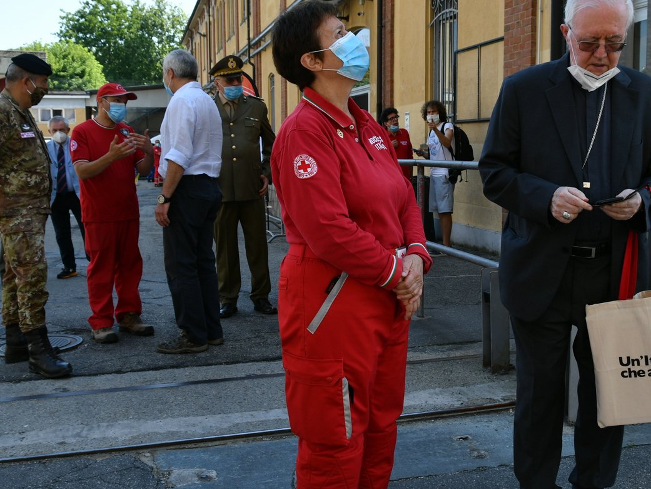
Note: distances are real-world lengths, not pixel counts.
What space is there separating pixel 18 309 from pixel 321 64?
3.34 meters

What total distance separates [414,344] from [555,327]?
8.93ft

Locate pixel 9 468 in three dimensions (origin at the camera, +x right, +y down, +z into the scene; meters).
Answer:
(-1.43, 1.01, 3.47)

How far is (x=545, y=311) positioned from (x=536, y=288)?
9 cm

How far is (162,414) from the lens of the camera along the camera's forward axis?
4.11 m

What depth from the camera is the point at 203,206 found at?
208 inches

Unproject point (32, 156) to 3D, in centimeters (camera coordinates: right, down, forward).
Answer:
(-187, -56, 483)

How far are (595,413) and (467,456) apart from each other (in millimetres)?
905

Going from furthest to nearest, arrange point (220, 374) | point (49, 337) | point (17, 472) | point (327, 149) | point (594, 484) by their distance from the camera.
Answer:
point (49, 337), point (220, 374), point (17, 472), point (594, 484), point (327, 149)

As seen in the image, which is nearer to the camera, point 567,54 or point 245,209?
point 567,54

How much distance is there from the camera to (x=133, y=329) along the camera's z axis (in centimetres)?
581

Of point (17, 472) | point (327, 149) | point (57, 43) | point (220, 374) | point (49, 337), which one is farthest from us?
point (57, 43)

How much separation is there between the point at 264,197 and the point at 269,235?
520cm

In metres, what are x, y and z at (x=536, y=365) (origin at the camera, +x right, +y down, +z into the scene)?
(0.79, 0.46, 2.75)

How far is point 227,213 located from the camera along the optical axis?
247 inches

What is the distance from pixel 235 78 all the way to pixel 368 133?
366 centimetres

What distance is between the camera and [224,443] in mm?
3699

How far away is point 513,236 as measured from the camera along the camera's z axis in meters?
2.77

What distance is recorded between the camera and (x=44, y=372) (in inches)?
187

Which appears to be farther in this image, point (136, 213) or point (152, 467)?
point (136, 213)

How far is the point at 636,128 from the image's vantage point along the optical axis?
2574 mm

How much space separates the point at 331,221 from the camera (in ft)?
7.36

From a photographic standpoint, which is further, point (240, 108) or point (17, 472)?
point (240, 108)
